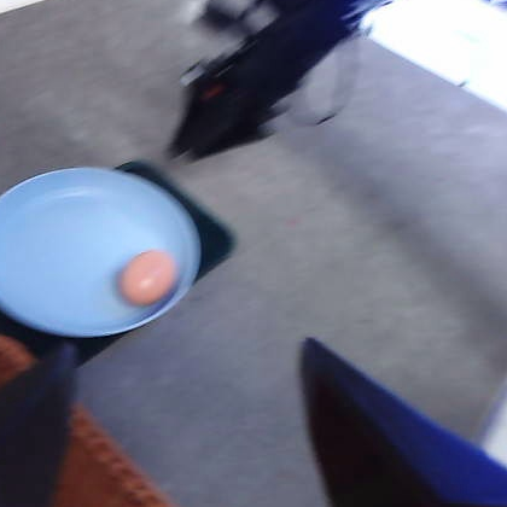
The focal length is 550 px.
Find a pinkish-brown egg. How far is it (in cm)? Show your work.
Location: (149, 277)
Endpoints: (127, 299), (169, 256)
Apparent size = √((169 - 127)² + (299 - 256)²) = 60 px
Real size ≈ 5.4 cm
Depth = focal length × real size / apparent size = 550 × 5.4 / 60 = 49.5 cm
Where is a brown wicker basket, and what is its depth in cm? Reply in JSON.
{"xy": [100, 482], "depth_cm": 36.3}
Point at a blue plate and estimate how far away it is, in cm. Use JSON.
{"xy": [54, 240], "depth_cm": 54.4}
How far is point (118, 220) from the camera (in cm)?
57.5
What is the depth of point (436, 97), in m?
0.860
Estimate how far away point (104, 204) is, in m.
0.585
